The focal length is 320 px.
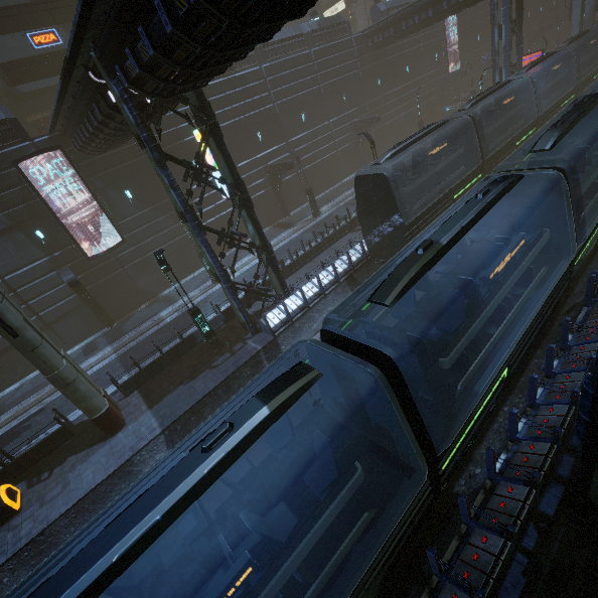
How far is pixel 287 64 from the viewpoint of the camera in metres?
28.9

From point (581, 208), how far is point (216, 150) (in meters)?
14.4

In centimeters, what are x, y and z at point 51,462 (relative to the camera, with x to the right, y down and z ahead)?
(-1032, 685, 1356)

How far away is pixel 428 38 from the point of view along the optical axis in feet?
131

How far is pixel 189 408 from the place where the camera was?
1336 centimetres

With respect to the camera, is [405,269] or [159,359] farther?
[159,359]

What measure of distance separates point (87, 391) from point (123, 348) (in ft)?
25.8

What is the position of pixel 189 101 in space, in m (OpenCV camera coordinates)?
(-4.29, -7.79, 12.99)

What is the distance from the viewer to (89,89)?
1232cm

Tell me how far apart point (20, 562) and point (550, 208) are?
1991cm

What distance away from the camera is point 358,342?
591 centimetres

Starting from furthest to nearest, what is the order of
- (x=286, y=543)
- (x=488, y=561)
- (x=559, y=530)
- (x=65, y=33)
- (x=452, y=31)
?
(x=452, y=31)
(x=65, y=33)
(x=559, y=530)
(x=488, y=561)
(x=286, y=543)

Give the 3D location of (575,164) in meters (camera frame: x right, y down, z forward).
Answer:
(9.27, -4.50, 10.69)

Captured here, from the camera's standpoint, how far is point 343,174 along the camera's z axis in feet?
118

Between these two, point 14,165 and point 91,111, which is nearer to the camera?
point 91,111

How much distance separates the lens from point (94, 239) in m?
22.6

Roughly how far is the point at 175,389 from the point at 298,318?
6.57 meters

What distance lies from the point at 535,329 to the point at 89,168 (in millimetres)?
25816

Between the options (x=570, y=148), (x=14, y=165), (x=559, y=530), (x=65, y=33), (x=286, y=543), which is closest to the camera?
(x=286, y=543)

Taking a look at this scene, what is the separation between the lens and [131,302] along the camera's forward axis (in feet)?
81.9

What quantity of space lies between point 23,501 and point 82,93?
52.1 feet

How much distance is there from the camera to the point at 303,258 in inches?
817

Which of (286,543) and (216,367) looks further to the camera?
(216,367)
